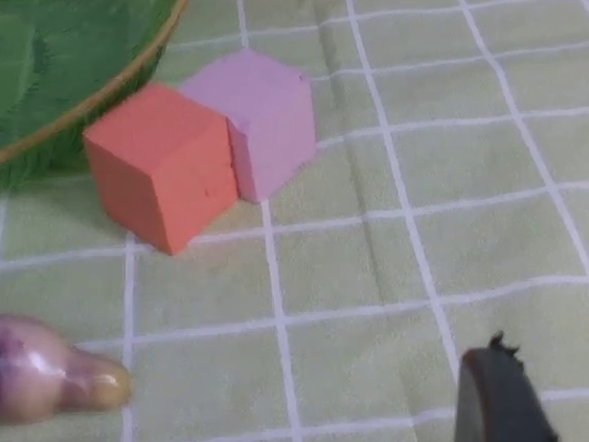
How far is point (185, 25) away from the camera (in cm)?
42.2

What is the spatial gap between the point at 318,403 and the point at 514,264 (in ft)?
0.261

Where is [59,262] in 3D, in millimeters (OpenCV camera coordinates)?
(-81, 14, 321)

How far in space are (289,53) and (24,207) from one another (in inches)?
5.13

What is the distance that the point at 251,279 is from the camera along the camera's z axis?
30.8 centimetres

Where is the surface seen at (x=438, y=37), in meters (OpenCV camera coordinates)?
(0.060, -0.077, 0.399)

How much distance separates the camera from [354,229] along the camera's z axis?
32.1 cm

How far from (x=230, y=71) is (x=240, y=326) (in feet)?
0.306

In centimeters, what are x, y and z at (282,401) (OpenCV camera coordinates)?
(-0.3, 5.2, 27.4)

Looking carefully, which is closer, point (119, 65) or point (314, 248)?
point (314, 248)

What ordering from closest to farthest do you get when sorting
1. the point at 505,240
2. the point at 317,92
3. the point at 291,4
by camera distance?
the point at 505,240, the point at 317,92, the point at 291,4

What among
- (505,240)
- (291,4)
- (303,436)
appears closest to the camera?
(303,436)

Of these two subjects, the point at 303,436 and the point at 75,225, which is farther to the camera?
the point at 75,225

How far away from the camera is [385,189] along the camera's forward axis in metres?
0.334

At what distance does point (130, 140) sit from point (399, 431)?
0.124m

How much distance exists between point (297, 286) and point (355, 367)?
0.037m

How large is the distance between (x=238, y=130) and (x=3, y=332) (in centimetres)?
10.0

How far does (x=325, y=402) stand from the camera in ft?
0.894

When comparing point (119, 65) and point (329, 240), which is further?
point (119, 65)

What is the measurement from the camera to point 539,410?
0.321 feet

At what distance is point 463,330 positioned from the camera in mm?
287

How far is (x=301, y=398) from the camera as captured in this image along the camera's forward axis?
10.80 inches

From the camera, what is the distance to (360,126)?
1.178ft
